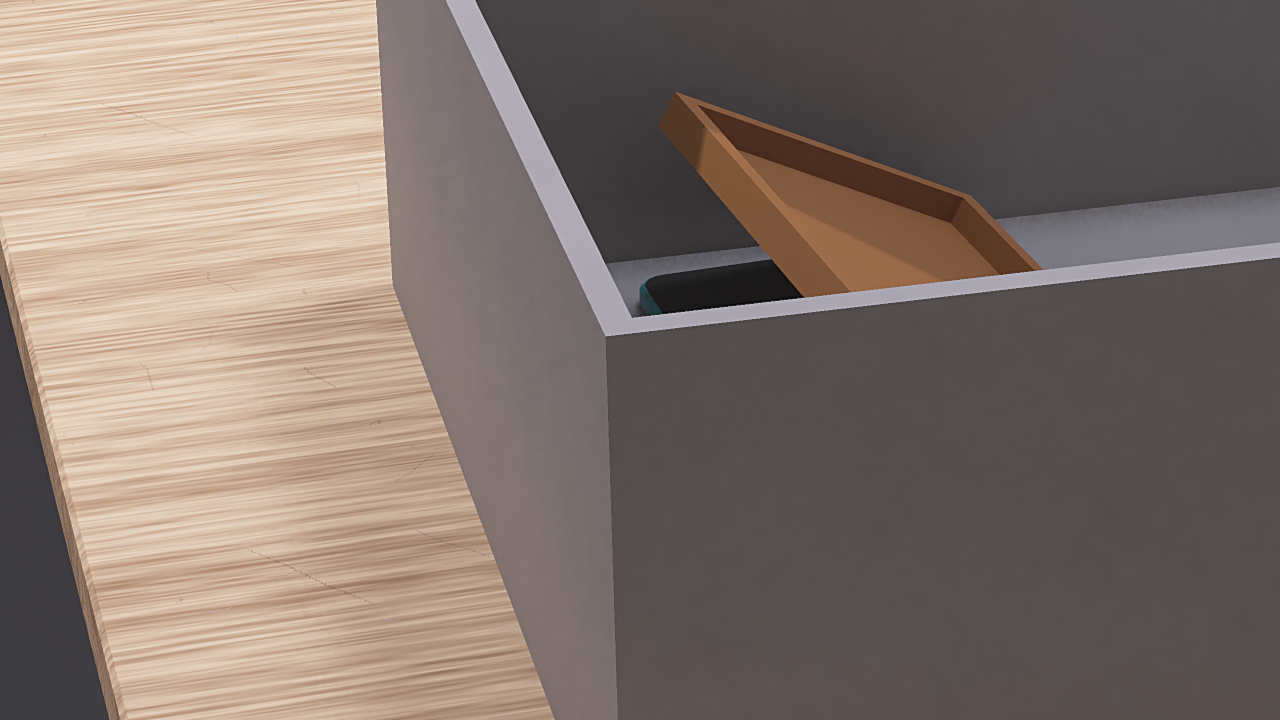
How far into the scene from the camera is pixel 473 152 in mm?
1159

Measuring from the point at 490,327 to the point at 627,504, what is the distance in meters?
0.185

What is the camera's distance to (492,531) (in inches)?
47.81

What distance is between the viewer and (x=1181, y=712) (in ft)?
3.471

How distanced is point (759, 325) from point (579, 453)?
0.078 m

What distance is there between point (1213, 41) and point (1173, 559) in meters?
0.420

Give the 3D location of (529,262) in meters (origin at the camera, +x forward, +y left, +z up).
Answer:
(1.077, 0.031, 0.027)

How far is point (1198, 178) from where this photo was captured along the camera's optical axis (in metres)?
1.438

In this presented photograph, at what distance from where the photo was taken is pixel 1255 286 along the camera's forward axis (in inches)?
39.53

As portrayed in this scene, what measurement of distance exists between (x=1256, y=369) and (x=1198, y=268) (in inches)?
1.40

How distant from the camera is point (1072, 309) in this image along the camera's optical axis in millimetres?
996

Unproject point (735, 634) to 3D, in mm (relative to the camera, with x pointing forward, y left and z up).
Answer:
(1017, -25, -72)

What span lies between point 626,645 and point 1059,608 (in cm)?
11.8

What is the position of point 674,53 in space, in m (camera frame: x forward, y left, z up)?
(1.372, -0.012, 0.108)

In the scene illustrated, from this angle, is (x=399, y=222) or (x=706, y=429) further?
(x=399, y=222)

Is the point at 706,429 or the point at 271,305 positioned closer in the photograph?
the point at 706,429

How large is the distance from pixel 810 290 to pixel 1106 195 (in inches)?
9.48

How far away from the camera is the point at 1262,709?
1063mm

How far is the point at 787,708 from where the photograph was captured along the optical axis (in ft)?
3.380

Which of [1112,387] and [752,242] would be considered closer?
[1112,387]

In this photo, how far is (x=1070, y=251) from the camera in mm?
1401
